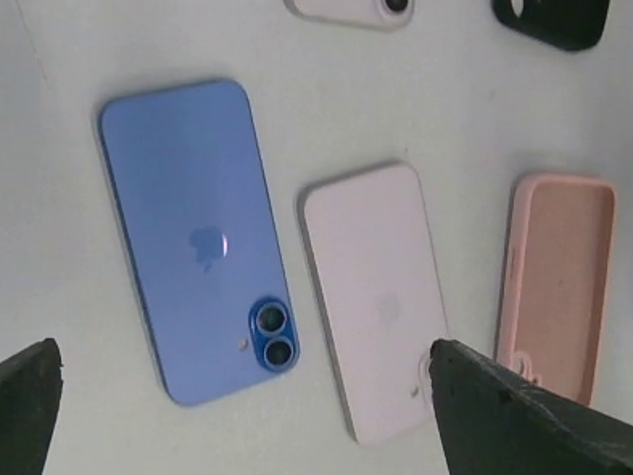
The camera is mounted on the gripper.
The spot at pixel 66,303 has a depth from the camera of 0.269 meters.
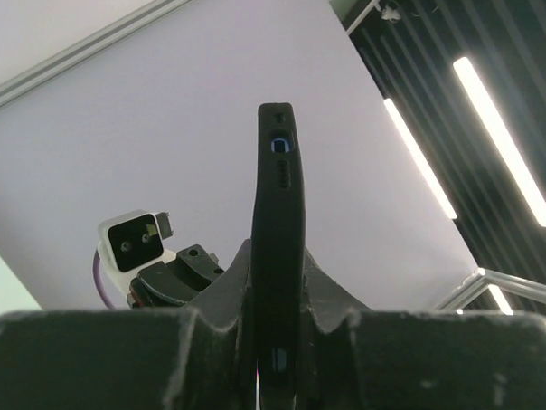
The spot at pixel 535,44 has a depth from the camera of 1.670 meters.
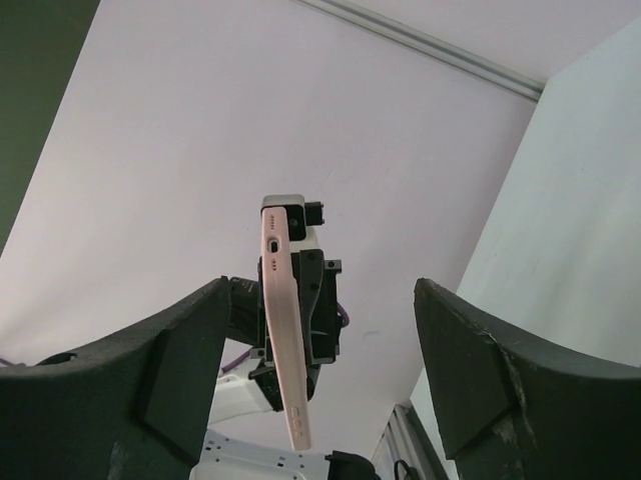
The spot at pixel 155,211 has a depth from the camera of 0.837 meters.
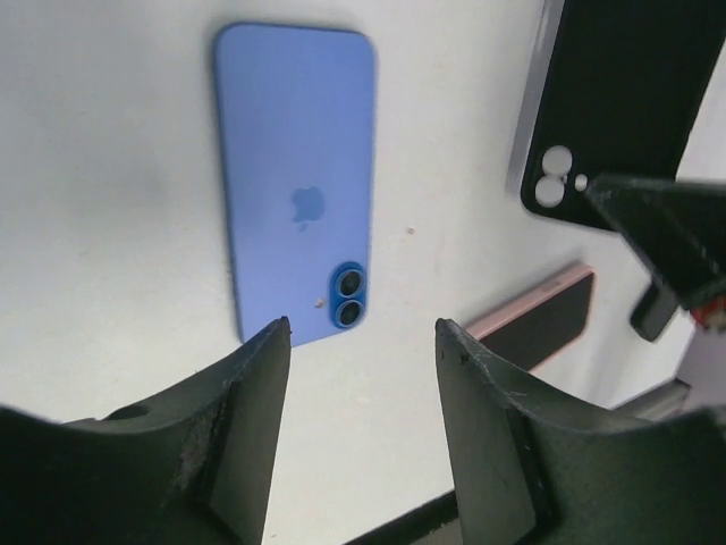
The spot at pixel 548,100 has a depth from the camera of 0.248 meters.
